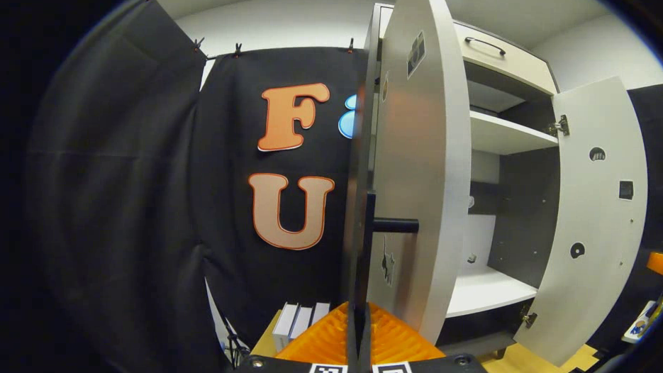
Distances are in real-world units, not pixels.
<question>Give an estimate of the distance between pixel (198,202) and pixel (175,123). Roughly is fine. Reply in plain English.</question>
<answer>It's about 0.19 meters.</answer>
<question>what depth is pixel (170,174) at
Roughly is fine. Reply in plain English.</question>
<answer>That's 0.38 meters.</answer>
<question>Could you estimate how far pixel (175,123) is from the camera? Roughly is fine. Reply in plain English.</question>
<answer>Somewhere near 0.37 meters.</answer>
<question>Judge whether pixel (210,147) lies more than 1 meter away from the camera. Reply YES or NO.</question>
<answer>NO</answer>
